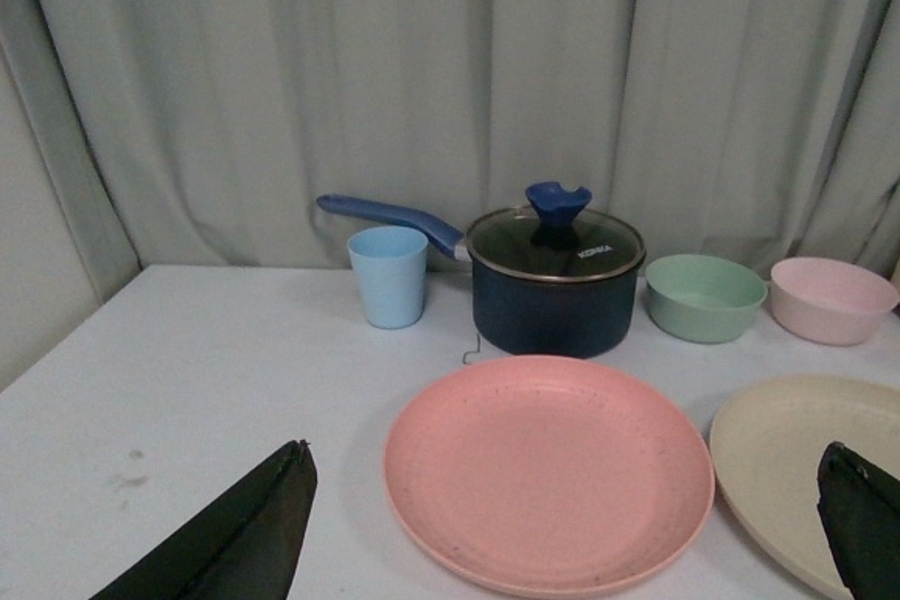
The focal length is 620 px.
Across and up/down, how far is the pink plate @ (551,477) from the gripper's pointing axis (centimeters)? 3.1cm right, then 25.7cm down
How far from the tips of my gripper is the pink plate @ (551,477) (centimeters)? roughly 36.2cm
